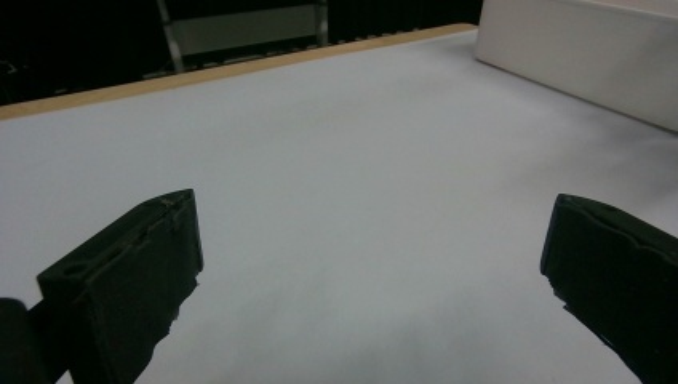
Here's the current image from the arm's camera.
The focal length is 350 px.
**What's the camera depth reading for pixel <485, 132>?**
33.2 centimeters

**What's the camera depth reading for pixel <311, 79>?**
42.9 centimeters

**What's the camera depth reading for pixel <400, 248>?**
21.9 centimeters

